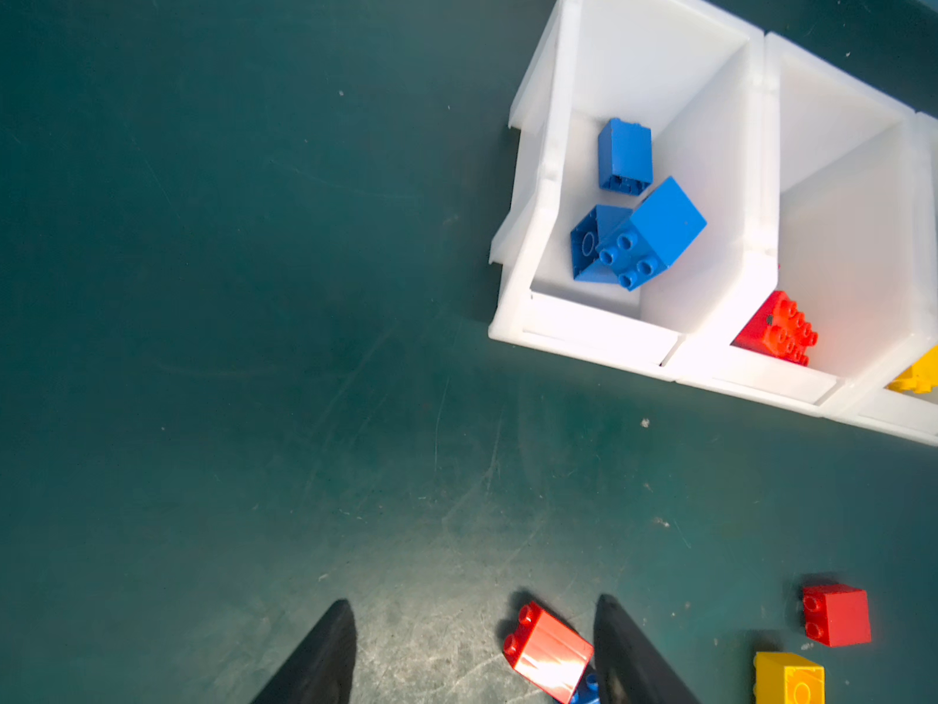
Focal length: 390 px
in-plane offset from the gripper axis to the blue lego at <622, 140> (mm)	right by 102; up by 101
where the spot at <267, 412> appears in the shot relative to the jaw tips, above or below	above
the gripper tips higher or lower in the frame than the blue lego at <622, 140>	lower
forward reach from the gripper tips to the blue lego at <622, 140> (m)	0.237
